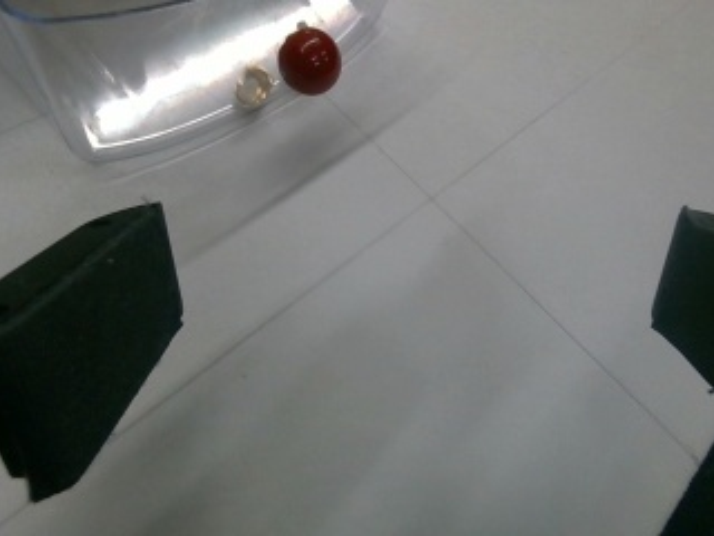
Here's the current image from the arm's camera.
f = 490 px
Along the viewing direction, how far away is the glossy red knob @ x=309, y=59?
Approx. 13 cm
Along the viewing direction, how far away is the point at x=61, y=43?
Approx. 16 cm
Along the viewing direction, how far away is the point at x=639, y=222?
Approx. 16 cm
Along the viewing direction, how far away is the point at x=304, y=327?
Approx. 13 cm
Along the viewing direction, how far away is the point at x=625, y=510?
Approx. 12 cm
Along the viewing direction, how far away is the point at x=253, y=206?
Approx. 15 cm
